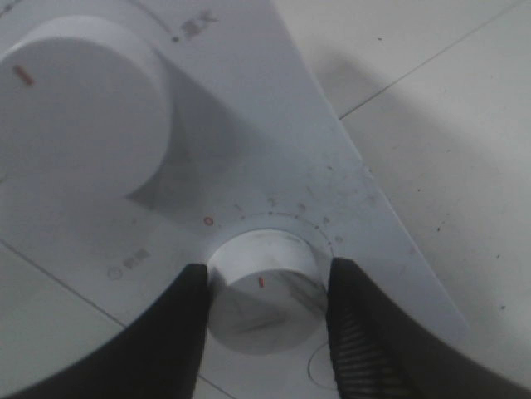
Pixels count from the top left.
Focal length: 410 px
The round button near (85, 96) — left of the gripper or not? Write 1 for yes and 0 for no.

1

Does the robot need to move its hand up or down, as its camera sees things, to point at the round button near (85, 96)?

up

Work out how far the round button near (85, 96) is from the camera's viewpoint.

3.3 in

